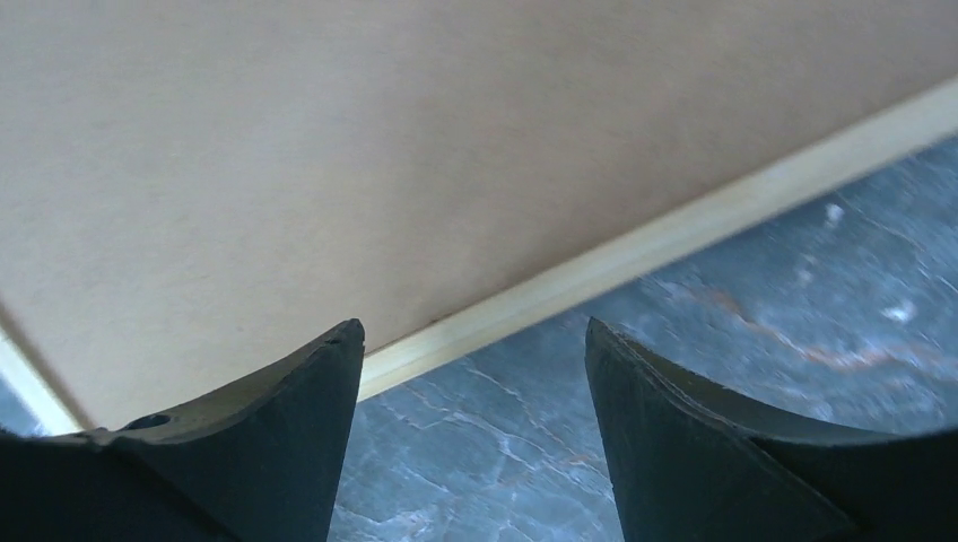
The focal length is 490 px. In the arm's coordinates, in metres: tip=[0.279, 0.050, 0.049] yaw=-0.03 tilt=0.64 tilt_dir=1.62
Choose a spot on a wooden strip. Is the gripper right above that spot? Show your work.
Wooden strip: pixel (889, 136)
Where the gripper would land: (481, 290)
Offset right in the image ≈ 0.139 m
Offset up in the image ≈ 0.057 m
Image right, in the arm's axes = (cos(yaw), sin(yaw)) = (cos(-0.03), sin(-0.03)) = (1.000, -0.030)
Image up, in the arm's axes = (-sin(yaw), cos(yaw)) = (0.030, 1.000)
Move = offset right · image right + offset up · image up = 0.139 · (1.000, -0.030) + 0.057 · (0.030, 1.000) = (0.141, 0.053) m
New position = tip + move = (0.279, 0.050) + (0.141, 0.053) = (0.420, 0.103) m
Distance to move = √(0.141² + 0.053²) = 0.151 m
Lined up (within 0.02 m)? 0.151 ≥ 0.02, so no
